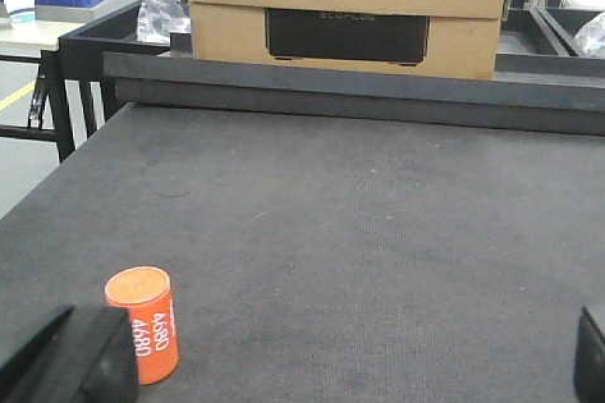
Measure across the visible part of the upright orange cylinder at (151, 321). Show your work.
True span ≈ 8.4 cm
Edges: (129, 268), (172, 371)
Apparent span = √((172 - 129)² + (371 - 268)²) = 112 px
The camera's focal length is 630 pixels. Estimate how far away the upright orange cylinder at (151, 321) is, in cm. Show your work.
Depth = focal length · true span / apparent span = 630 · 8.4 / 112 = 47.2 cm
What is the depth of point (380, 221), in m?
0.696
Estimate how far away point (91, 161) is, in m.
0.807
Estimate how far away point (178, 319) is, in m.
0.536
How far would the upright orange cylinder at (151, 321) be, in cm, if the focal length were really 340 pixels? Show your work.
Depth = focal length · true span / apparent span = 340 · 8.4 / 112 = 25.5 cm
